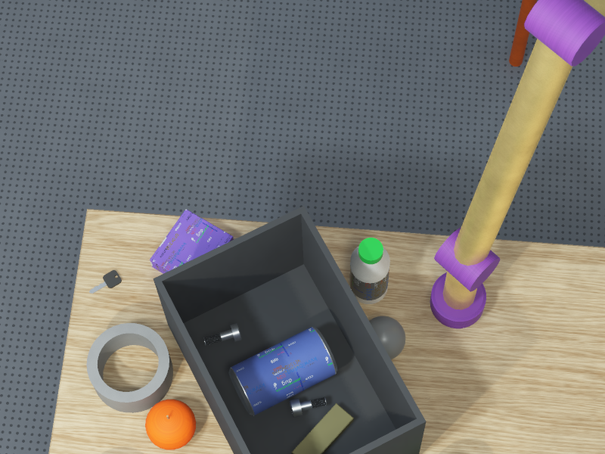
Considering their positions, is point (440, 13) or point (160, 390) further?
point (440, 13)

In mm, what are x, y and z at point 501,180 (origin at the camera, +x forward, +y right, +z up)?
(1564, 210, 49)

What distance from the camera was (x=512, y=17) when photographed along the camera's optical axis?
3.11 metres

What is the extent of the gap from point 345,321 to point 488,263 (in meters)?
0.21

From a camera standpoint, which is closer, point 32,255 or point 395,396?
point 395,396

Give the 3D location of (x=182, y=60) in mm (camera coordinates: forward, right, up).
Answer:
(3089, -251, 349)

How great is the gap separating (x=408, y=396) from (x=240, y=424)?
26.2 centimetres

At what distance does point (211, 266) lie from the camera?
177.3cm

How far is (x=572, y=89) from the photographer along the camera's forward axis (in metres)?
3.04

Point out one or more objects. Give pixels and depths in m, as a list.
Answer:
- key [108, 281]: 1.917 m

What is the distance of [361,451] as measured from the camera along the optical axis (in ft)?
5.43

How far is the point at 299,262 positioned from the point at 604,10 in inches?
25.75

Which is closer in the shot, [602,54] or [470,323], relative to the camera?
[470,323]

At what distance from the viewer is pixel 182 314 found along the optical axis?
186.4cm

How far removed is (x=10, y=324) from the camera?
2872mm

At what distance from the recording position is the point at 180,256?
6.238 ft

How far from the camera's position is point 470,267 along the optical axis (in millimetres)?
1724

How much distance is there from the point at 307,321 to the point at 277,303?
47mm
